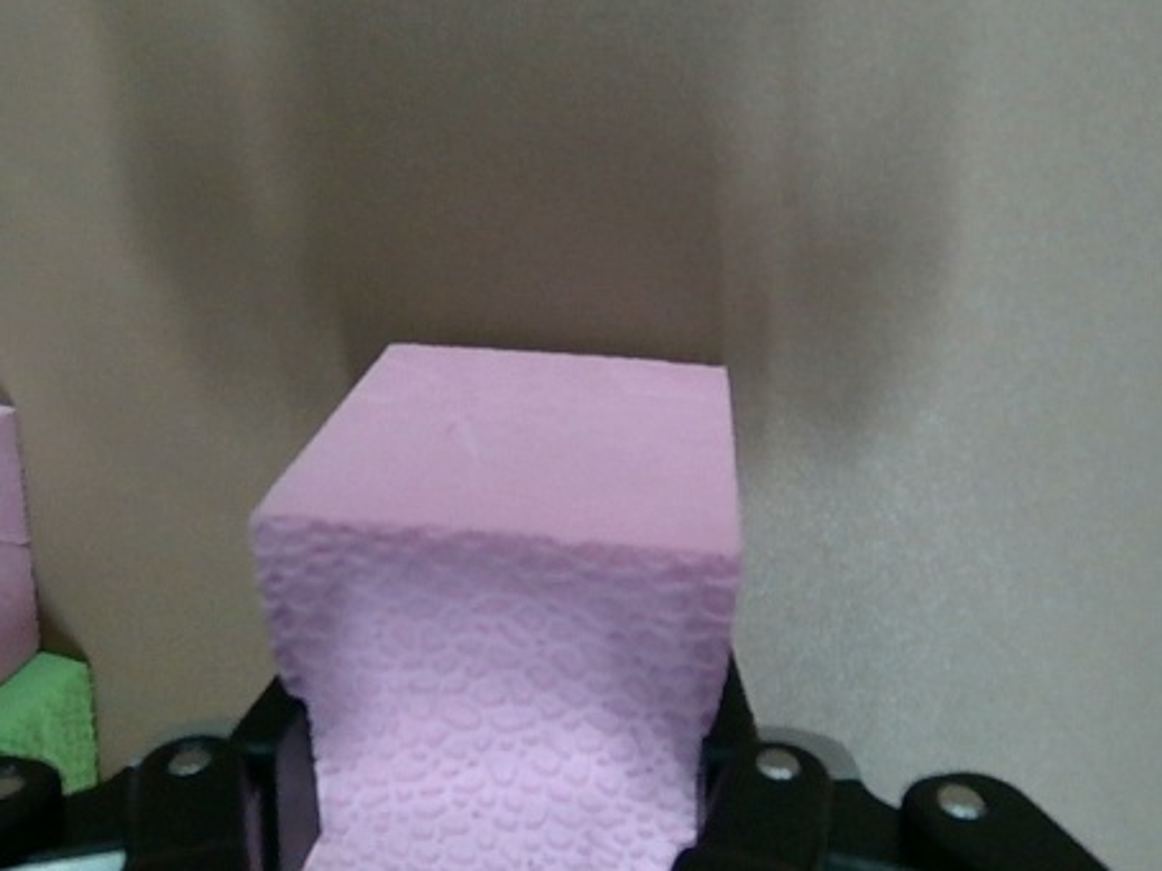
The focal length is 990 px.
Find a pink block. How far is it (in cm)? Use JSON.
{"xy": [496, 550], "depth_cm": 11.6}
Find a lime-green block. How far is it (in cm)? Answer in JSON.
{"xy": [37, 716], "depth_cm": 20.5}
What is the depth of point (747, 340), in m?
0.173
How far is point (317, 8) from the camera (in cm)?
16.8
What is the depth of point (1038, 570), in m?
0.177
